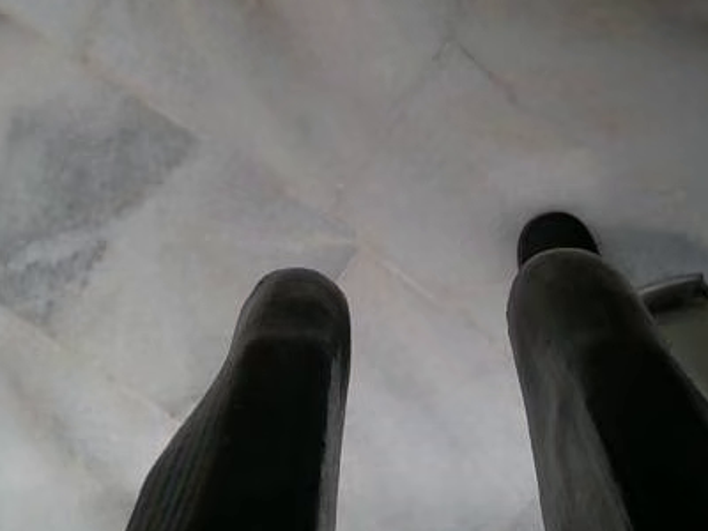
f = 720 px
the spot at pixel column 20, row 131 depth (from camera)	69.5 cm
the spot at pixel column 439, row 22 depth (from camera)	61.6 cm
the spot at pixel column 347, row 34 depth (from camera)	63.0 cm
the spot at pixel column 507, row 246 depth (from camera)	63.4 cm
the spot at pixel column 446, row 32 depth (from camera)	61.7 cm
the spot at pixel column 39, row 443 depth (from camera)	73.9 cm
